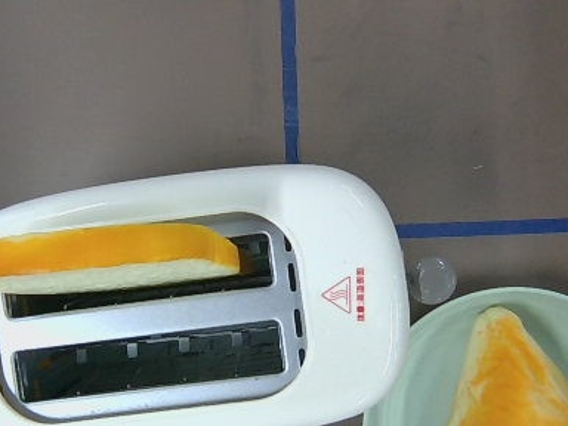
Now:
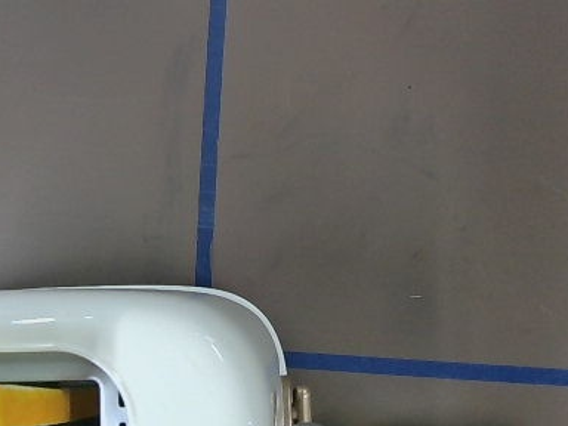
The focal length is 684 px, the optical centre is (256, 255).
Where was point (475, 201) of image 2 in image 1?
[524, 79]
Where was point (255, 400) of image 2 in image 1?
[392, 235]
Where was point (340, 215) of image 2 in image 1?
[408, 102]
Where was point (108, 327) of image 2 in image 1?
[273, 189]
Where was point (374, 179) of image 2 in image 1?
[436, 68]
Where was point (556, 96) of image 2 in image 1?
out of view
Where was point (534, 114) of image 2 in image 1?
out of view
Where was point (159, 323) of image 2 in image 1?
[311, 182]
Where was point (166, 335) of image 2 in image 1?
[319, 190]
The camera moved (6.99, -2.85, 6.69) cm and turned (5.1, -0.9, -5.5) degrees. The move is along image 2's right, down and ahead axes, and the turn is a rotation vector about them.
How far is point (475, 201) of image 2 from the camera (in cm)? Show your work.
Match in image 1: (524, 79)
Lens distortion: small
Corrected for the turn = (524, 79) rotated by (-5.1, 0.9, 5.5) degrees = (544, 168)
Shift in x = 544 - 475 = 69 px
Pixels from centre = 544 - 256 = 288 px
Depth = (focal length · move right - pixels from centre · move ahead) / shift = (684 · 6.99 - 288 · 6.69) / 69 = (4781.16 - 1926.72) / 69 = 2854.44 / 69 = 41.4 cm
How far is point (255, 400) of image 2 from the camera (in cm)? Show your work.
Match in image 1: (392, 235)
Lens distortion: small
Corrected for the turn = (392, 235) rotated by (-5.1, 0.9, 5.5) degrees = (402, 310)
Shift in x = 402 - 255 = 147 px
Pixels from centre = 402 - 256 = 146 px
Depth = (focal length · move right - pixels from centre · move ahead) / shift = (684 · 6.99 - 146 · 6.69) / 147 = (4781.16 - 976.74) / 147 = 3804.42 / 147 = 25.9 cm
